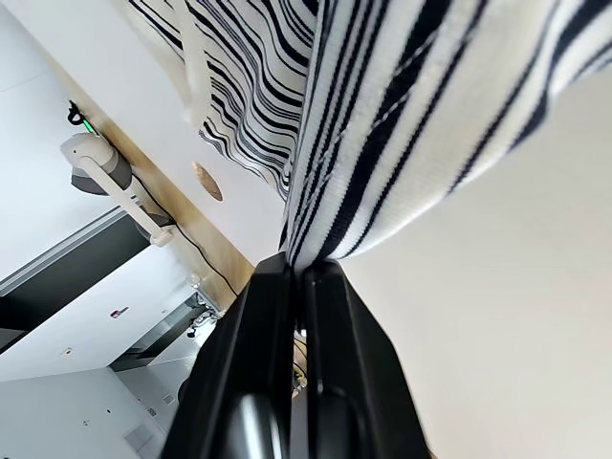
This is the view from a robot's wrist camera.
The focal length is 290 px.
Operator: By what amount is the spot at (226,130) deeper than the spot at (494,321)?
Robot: Approximately 3.9 cm
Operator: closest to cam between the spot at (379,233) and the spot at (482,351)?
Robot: The spot at (379,233)
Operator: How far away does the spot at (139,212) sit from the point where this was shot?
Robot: Approximately 61.3 cm
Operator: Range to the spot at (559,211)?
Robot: Approximately 8.2 cm
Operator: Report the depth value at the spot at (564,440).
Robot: Approximately 15.0 cm
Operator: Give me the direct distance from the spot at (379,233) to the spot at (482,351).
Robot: Approximately 11.9 cm
